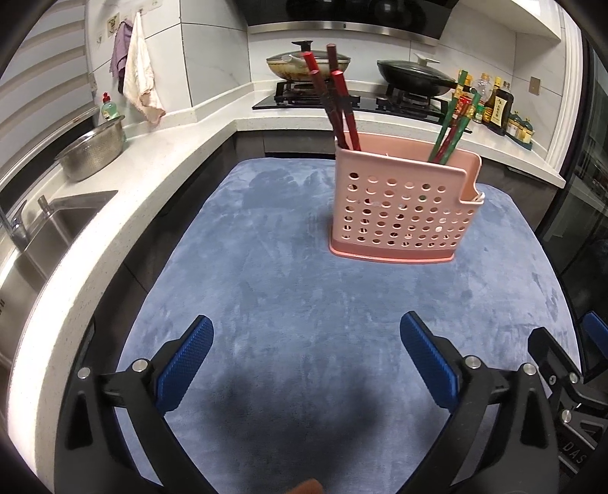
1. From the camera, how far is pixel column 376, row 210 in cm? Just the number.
24.3
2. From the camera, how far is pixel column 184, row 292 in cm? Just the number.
26.9
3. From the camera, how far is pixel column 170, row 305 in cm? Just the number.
25.5
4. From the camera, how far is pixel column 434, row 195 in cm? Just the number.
21.3
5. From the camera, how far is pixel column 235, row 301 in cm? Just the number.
26.1
